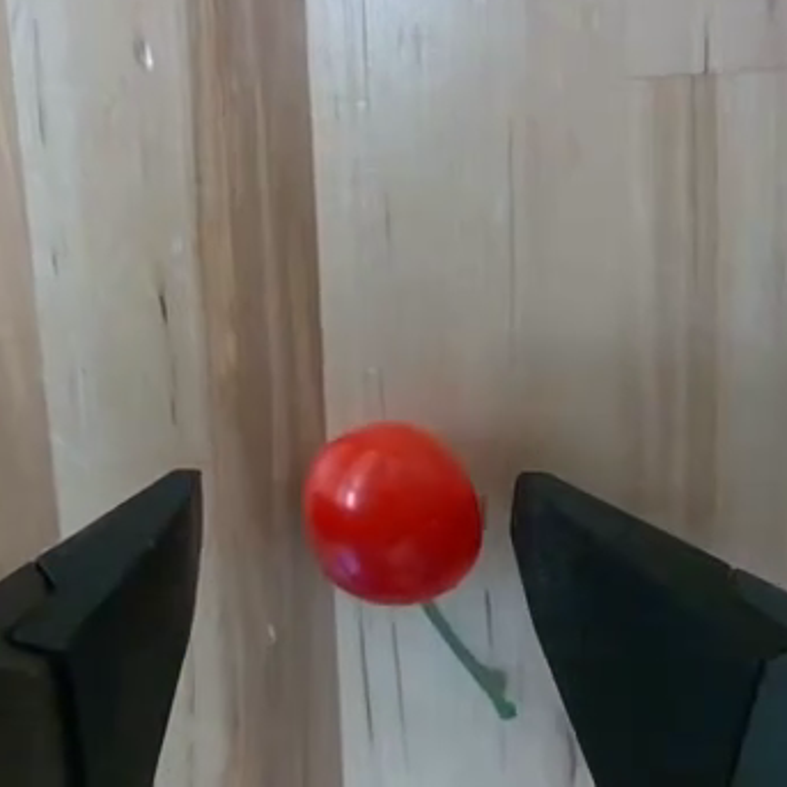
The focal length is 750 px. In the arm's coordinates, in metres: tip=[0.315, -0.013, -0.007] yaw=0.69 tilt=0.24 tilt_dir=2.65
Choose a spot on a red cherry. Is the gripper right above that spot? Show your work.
Red cherry: at (393, 512)
Spot straight below the gripper: (375, 510)
Error right in the picture ≈ 0.003 m
Error up in the picture ≈ 0.003 m
Picture right, in the arm's axes = (cos(yaw), sin(yaw)) = (cos(0.69), sin(0.69)) = (0.771, 0.637)
Picture up, in the arm's axes = (-sin(yaw), cos(yaw)) = (-0.637, 0.771)
Move = error right * picture right + error up * picture up = 0.003 * (0.771, 0.637) + 0.003 * (-0.637, 0.771) = (0.000, 0.004) m
Goal = tip + move = (0.315, -0.013) + (0.000, 0.004) = (0.315, -0.009) m
Distance to move = sqrt(0.000^2 + 0.004^2) = 0.004 m
Lined up (within 0.02 m)? 0.004 < 0.02, so yes
